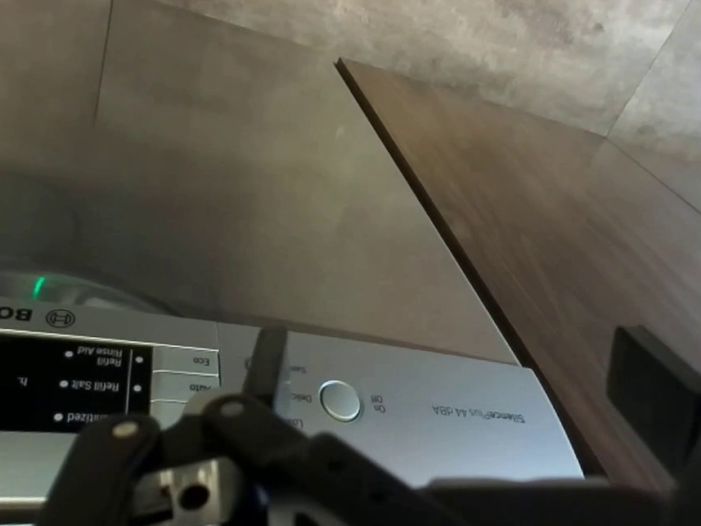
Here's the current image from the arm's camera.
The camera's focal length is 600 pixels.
1. Looking at this photo, what's the depth of the point at (x=291, y=474), in cm?
8.9
2. What's the distance to the point at (x=34, y=159) from the camera position, in cm?
38.4
3. Find the distance between the point at (x=412, y=217) and the camera. (in cm)
50.7
4. Can you measure the point at (x=291, y=474) to the point at (x=412, y=217), in cm?
42.9
5. Please determine whether the point at (x=325, y=337) is closer to the camera than the point at (x=318, y=276).
Yes.
6. Which one is closer to the lens, the point at (x=56, y=120) or the point at (x=634, y=285), in this image?
point at (x=56, y=120)
